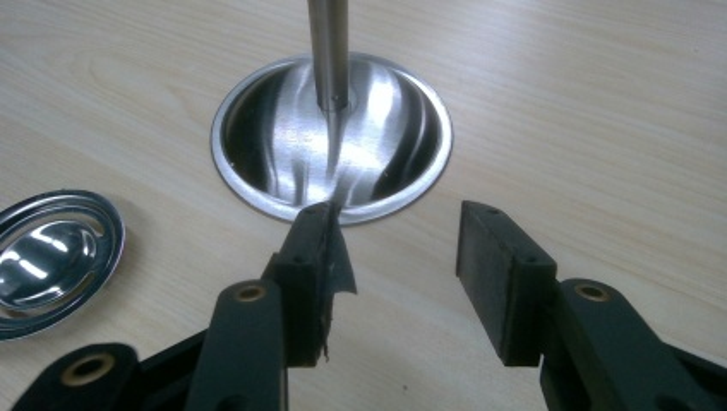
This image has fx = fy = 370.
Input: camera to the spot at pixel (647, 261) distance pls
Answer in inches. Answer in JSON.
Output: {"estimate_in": 7.3}
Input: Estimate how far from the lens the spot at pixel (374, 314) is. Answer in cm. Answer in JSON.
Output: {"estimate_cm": 17.2}
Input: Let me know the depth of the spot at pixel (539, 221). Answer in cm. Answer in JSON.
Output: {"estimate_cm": 19.7}
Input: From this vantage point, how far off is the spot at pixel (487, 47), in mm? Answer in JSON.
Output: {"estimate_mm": 277}
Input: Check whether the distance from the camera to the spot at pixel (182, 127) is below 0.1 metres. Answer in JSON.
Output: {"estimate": false}
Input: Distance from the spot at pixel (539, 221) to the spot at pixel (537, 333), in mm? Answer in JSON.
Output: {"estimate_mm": 136}
